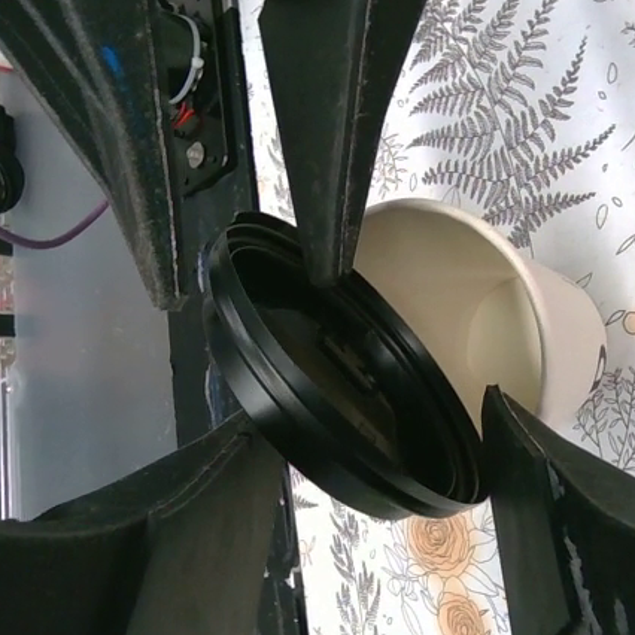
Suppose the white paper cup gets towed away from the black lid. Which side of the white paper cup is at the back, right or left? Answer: left
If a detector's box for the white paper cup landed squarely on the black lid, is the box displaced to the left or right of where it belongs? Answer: left
